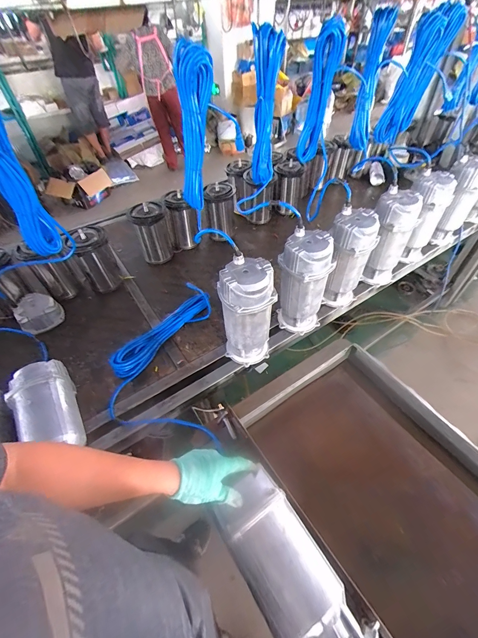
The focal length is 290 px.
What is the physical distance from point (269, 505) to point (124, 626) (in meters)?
0.30

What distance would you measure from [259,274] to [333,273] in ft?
1.06

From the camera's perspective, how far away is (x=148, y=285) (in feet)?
3.66

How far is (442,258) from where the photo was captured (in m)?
2.08

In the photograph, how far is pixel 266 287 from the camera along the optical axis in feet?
2.15

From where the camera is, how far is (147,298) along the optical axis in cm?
107.1

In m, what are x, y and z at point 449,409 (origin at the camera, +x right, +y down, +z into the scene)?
(1.109, 0.475, 1.531)

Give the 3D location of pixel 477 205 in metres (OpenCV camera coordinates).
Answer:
(1.024, -0.487, 1.246)

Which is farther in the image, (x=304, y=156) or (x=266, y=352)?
(x=304, y=156)

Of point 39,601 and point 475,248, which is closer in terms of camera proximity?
point 39,601

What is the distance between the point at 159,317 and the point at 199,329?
7.12 inches

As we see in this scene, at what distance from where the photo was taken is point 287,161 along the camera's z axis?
53.46 inches

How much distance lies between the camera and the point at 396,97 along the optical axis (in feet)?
3.57

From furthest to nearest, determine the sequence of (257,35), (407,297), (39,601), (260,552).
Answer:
1. (407,297)
2. (257,35)
3. (260,552)
4. (39,601)

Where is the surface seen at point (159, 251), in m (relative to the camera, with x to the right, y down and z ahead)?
(-0.313, -0.266, 1.152)

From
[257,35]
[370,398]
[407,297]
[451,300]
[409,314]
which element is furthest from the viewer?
[407,297]

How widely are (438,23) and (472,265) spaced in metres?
1.34

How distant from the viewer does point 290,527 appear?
0.49 m

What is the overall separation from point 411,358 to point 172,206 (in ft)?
5.05

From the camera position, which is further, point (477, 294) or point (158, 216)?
point (477, 294)

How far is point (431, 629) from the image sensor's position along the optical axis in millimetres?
593

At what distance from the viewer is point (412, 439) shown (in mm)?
780

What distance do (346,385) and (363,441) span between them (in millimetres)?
160
